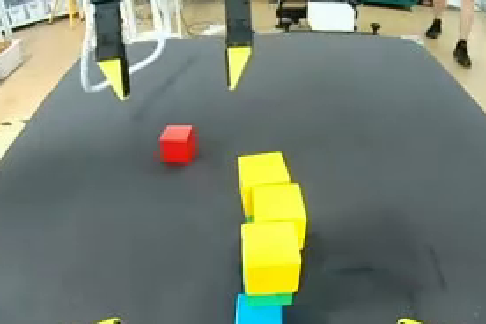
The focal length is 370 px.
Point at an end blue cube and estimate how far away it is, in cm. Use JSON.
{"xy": [256, 323], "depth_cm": 22.9}
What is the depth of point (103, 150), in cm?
41.0
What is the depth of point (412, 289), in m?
0.276
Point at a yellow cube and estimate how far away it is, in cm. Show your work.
Pixel: (272, 256)
Edges: (271, 222), (271, 293)
Apparent size = 293 - 222 = 71 px
Actual size ~ 3.9 cm
Distance from the camera = focal length * actual size / apparent size = 370 * 3.9 / 71 = 20.3 cm
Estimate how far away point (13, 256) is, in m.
0.293
